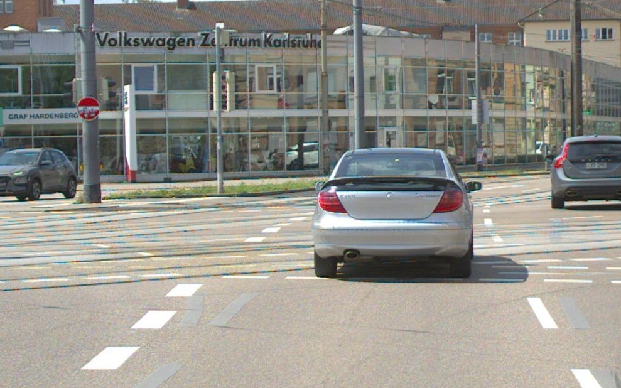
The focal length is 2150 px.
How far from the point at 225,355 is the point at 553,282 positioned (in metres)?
7.24

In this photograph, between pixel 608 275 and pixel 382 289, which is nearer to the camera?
pixel 382 289

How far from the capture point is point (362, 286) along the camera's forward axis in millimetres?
21867

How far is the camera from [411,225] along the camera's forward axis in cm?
2202

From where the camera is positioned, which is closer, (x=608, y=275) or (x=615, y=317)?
(x=615, y=317)

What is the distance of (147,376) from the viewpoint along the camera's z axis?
575 inches

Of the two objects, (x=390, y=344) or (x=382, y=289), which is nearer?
(x=390, y=344)

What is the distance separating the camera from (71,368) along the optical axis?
48.9 feet

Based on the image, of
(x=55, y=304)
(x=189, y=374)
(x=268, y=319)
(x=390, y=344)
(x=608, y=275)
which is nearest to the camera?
(x=189, y=374)

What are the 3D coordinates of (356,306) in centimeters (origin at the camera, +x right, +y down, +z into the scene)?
(42, 103, 1981)

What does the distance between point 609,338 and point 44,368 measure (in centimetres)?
472

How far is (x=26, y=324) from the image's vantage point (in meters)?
17.9

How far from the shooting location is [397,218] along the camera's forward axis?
22096 mm

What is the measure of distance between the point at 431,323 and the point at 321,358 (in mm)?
2843

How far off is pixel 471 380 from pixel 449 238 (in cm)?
791

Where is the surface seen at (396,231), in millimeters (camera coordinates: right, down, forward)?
(881, 388, 22029)

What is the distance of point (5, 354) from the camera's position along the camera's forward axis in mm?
15928

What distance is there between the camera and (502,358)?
1573cm

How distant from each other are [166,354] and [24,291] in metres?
5.55

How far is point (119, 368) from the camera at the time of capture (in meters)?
14.9

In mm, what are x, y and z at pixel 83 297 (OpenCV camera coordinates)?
(-2153, 980, 20446)

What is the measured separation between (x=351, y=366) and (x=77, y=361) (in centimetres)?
200

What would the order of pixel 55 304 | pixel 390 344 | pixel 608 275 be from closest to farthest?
pixel 390 344
pixel 55 304
pixel 608 275
